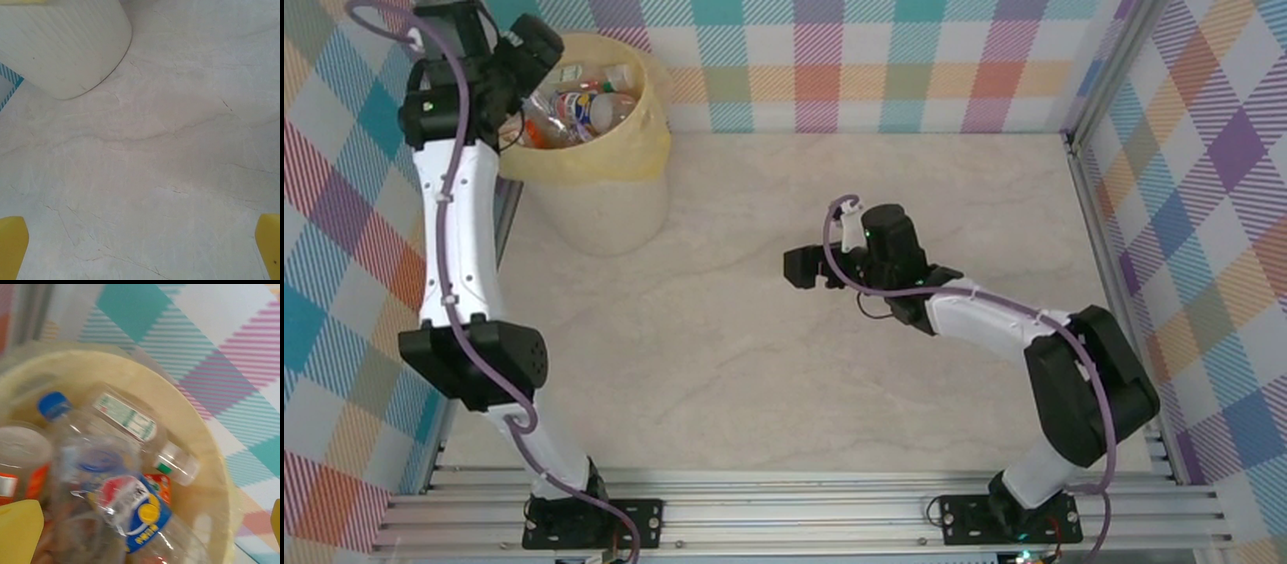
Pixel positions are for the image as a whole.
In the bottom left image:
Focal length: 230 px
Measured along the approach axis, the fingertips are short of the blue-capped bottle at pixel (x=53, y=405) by 0.15 m.
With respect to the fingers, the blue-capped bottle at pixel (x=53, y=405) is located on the left.
